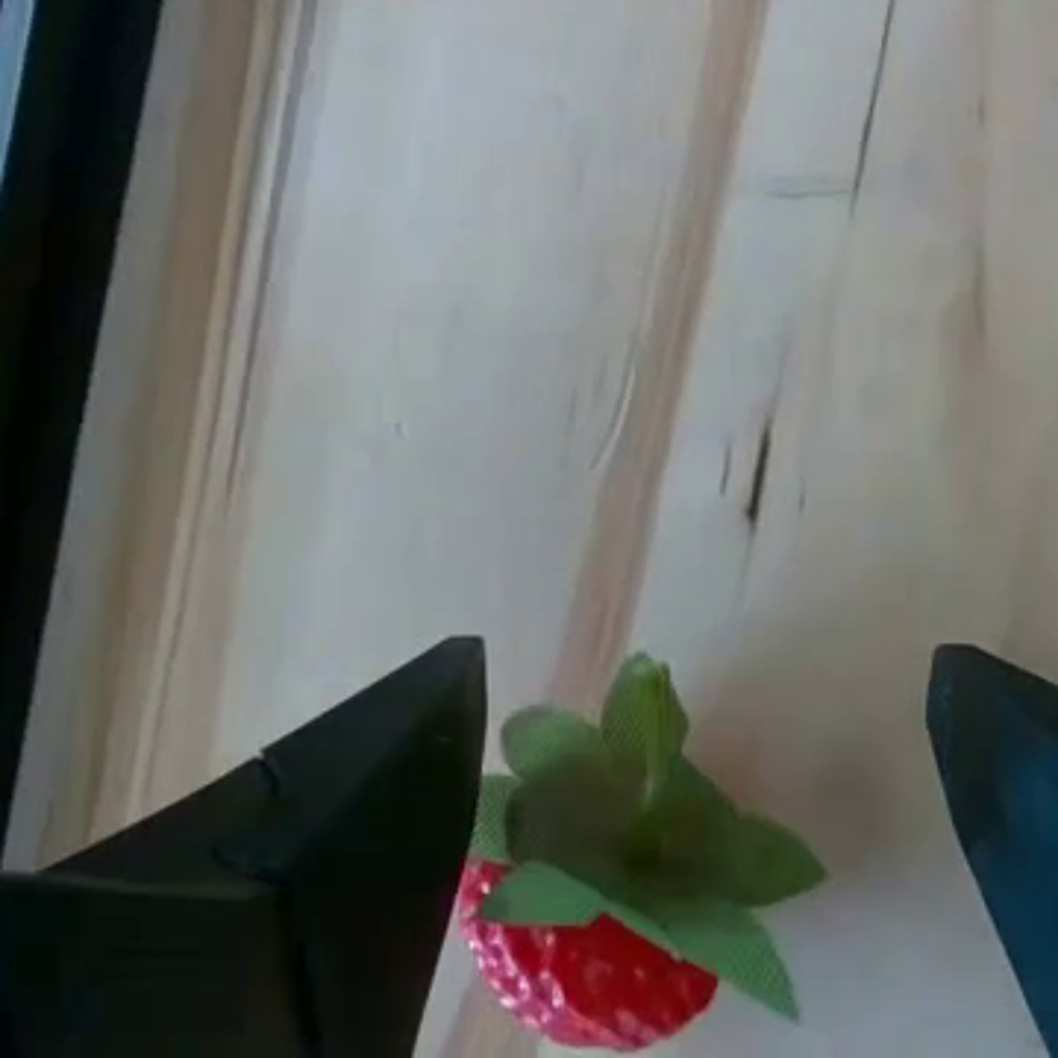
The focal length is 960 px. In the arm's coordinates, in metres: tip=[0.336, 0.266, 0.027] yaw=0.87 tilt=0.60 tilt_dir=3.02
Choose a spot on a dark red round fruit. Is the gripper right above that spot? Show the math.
Dark red round fruit: pixel (586, 983)
Going straight down, the gripper lands at: (732, 701)
Gap right in the image ~ -0.008 m
Gap up in the image ~ -0.026 m
Image right, in the arm's axes = (cos(yaw), sin(yaw)) = (cos(0.87), sin(0.87)) = (0.645, 0.764)
Image up, in the arm's axes = (-sin(yaw), cos(yaw)) = (-0.764, 0.645)
Move = gap right * image right + gap up * image up = -0.008 * (0.645, 0.764) + (-0.026) * (-0.764, 0.645) = (0.015, -0.023) m
Goal = tip + move = (0.336, 0.266) + (0.015, -0.023) = (0.351, 0.243) m
Distance to move = sqrt(0.015**2 + (-0.023)**2) = 0.027 m
Lined up (within 0.02 m)? 0.027 >= 0.02, so no
